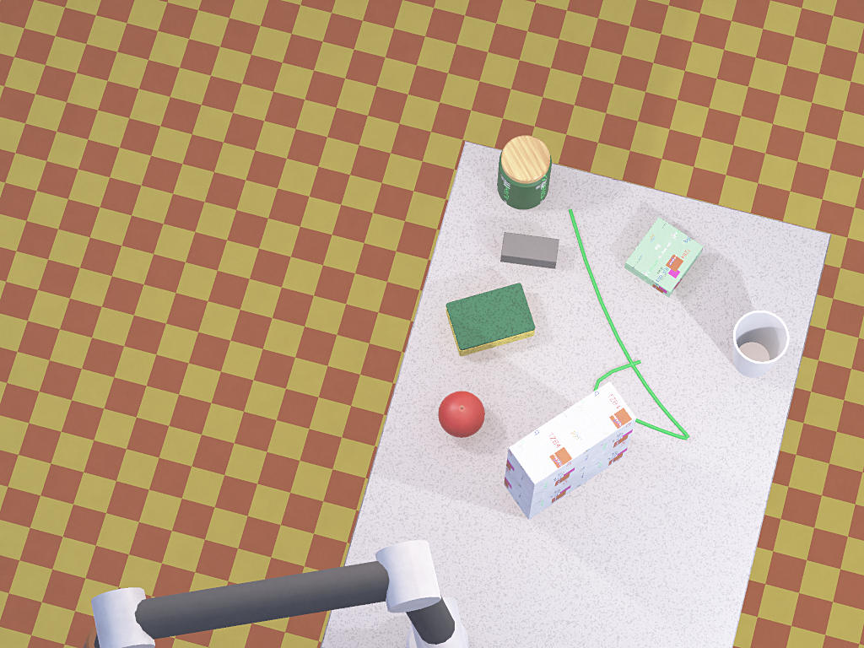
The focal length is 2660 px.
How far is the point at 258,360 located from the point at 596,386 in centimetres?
89.1

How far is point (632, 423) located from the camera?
3.58 metres

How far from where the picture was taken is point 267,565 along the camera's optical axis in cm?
439.1

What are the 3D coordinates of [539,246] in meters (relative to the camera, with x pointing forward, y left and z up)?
(3.817, -0.155, 0.111)

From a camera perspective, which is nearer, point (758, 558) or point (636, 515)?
point (636, 515)

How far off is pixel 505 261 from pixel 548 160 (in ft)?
0.56

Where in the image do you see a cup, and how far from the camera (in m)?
[758, 342], 3.801 m

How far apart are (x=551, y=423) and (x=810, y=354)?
106.6 centimetres

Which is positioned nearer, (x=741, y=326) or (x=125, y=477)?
(x=741, y=326)

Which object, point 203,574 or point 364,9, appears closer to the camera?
point 203,574

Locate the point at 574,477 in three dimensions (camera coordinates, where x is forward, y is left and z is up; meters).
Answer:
(3.658, -0.196, -0.211)

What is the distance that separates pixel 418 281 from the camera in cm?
454.3

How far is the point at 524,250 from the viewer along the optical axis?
3.81m

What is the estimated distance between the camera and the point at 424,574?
316.6 cm

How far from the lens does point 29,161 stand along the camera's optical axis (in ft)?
15.11

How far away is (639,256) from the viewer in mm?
3818

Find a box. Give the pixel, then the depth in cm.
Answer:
[663,256], 381.8 cm

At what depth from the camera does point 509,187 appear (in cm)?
379.5

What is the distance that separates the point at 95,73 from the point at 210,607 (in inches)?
66.73
